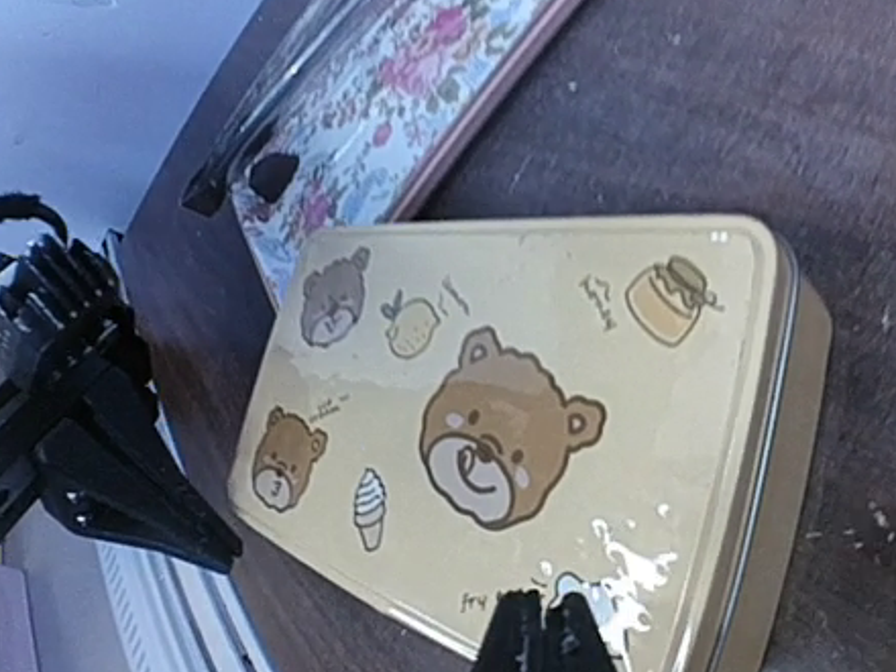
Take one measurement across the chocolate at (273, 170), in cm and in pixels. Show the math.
Physical span ~ 3.1 cm
Edges: (255, 195), (286, 154)
Apparent span = sqrt((286 - 255)**2 + (195 - 154)**2) = 51 px
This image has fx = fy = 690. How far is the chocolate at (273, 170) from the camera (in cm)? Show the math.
Distance = focal length * physical span / apparent span = 690 * 3.1 / 51 = 41.9 cm
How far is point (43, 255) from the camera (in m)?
0.151
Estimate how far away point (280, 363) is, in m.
0.243
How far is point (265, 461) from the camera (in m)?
0.226
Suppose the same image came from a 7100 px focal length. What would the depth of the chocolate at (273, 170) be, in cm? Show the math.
Distance = focal length * physical span / apparent span = 7100 * 3.1 / 51 = 431.6 cm
